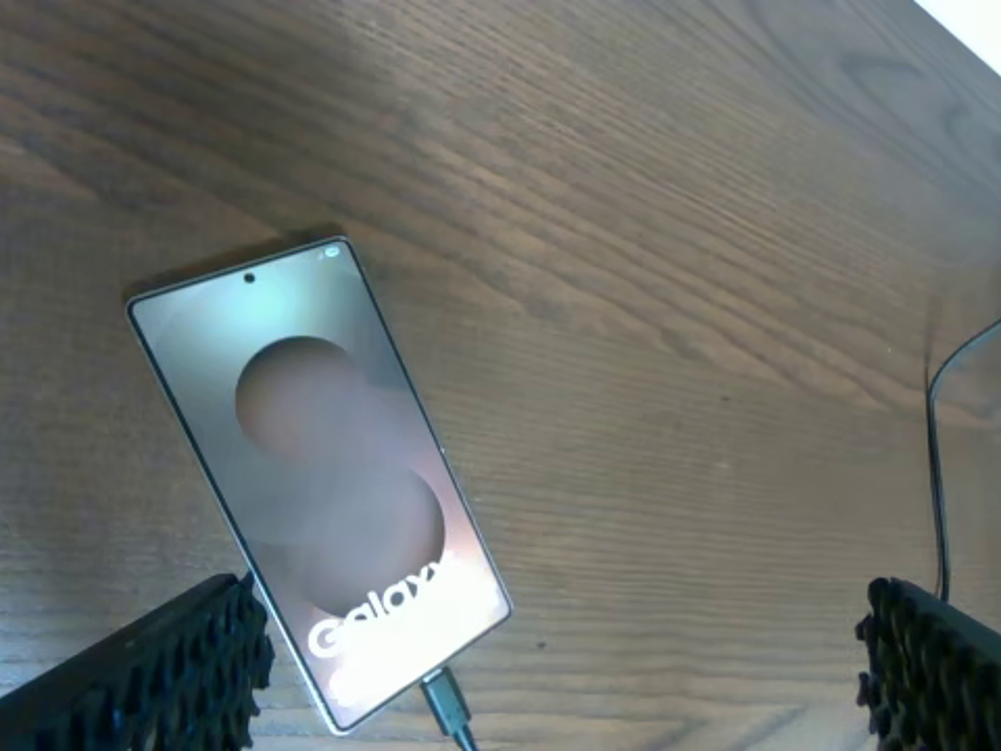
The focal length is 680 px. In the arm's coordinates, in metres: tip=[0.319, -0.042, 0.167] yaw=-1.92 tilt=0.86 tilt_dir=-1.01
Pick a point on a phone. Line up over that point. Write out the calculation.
Phone: pixel (263, 334)
Going straight down, the gripper lands at: (290, 548)
Error right in the picture ≈ -0.015 m
Error up in the picture ≈ 0.072 m
Picture right, in the arm's axes = (cos(yaw), sin(yaw)) = (cos(-1.92), sin(-1.92)) = (-0.342, -0.940)
Picture up, in the arm's axes = (-sin(yaw), cos(yaw)) = (0.940, -0.342)
Move = error right × picture right + error up × picture up = -0.015 × (-0.342, -0.940) + 0.072 × (0.940, -0.342) = (0.073, -0.011) m
New position = tip + move = (0.319, -0.042) + (0.073, -0.011) = (0.392, -0.053) m
Distance to move = √(0.073² + (-0.011)²) = 0.074 m
Lined up to begin with (within 0.02 m)? 0.074 ≥ 0.02, so no
